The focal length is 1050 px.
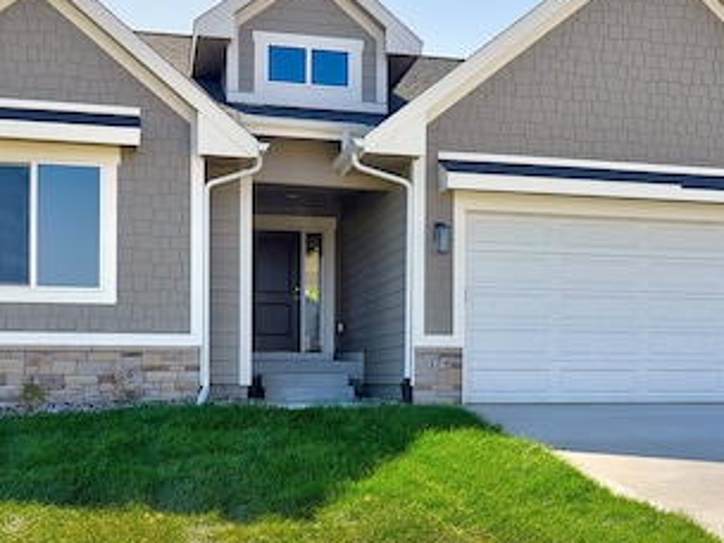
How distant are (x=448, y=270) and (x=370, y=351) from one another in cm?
279

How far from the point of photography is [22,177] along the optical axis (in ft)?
37.9

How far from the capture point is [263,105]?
13656 millimetres

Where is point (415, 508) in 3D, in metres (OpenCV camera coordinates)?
(0.35, 1.51, 6.81)

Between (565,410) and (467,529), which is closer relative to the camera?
(467,529)

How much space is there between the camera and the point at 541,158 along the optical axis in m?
12.4

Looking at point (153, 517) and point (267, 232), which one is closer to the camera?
point (153, 517)

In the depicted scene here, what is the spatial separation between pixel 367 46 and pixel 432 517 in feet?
29.3

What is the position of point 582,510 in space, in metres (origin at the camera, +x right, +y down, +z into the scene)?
(1.38, 1.49, 6.57)

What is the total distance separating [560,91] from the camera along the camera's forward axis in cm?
1256

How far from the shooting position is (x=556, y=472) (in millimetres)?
7431

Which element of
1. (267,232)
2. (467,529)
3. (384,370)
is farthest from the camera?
(267,232)

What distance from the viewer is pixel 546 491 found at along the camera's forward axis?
277 inches

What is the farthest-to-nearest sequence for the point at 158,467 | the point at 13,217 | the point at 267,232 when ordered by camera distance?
1. the point at 267,232
2. the point at 13,217
3. the point at 158,467

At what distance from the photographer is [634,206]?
12.6m

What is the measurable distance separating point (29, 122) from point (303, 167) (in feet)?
11.2

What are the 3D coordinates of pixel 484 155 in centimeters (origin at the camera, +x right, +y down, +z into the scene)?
(146, -137, 1231)

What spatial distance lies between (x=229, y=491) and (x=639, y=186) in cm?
695

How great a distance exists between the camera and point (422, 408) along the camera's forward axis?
412 inches

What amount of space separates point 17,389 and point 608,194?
6.93m

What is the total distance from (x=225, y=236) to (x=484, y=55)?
380 cm

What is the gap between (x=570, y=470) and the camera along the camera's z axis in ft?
24.7
